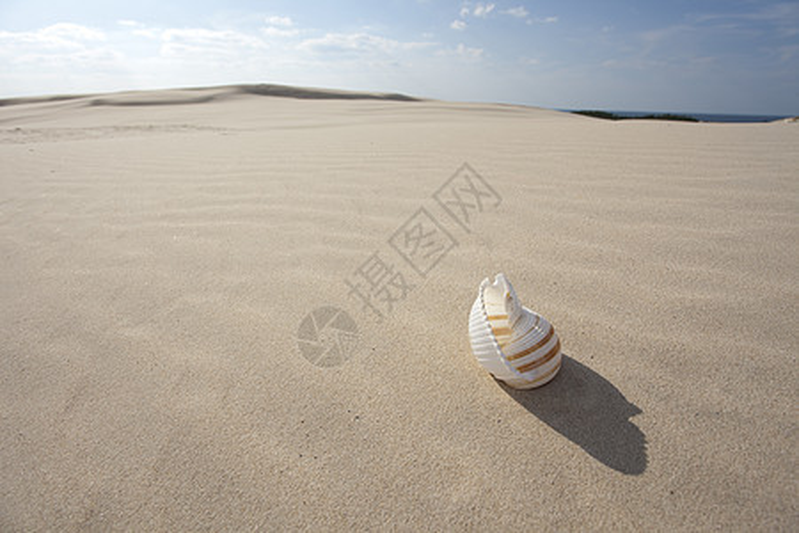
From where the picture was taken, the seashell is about 39.4 centimetres away.
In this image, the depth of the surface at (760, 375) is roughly 40.9 centimetres.
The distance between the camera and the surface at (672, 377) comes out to 41.8 centimetres.
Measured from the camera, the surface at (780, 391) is 39.5 centimetres away.
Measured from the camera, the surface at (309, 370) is 46.7 centimetres away.
